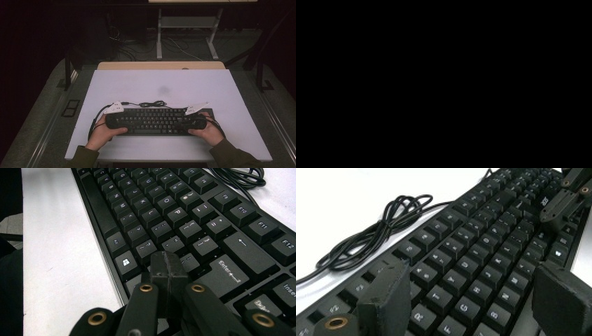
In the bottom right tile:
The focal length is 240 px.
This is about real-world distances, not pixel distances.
Q1. I'd like to know the distance between the spot at (341, 175) and the spot at (305, 235). No need to be exact. Write numbers in words.
A1. Ten centimetres

Q2. Distance from camera: which is greater, the letter keys at (485, 241) or the spot at (479, 194)?
A2. The spot at (479, 194)

Q3. What's the distance between the spot at (415, 203) and the spot at (479, 194)? No need to be exact. Write numbers in words.
A3. Seven centimetres

Q4. Where along the depth axis is the spot at (348, 225), counting from the camera? No need to be exact. Write numbers in words.
A4. Twenty-two centimetres

